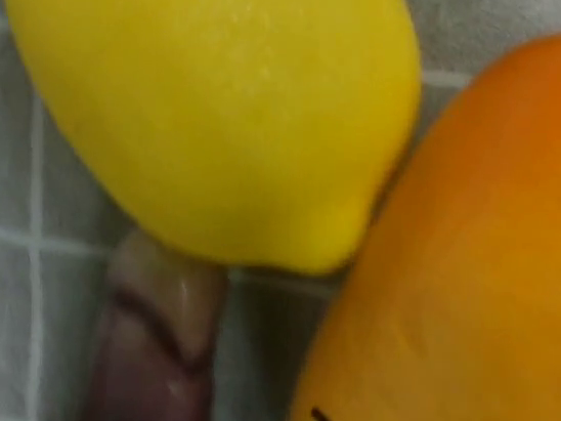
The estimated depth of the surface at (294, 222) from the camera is 156 mm.
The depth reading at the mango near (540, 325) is 141 mm.
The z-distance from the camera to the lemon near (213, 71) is 144 mm.
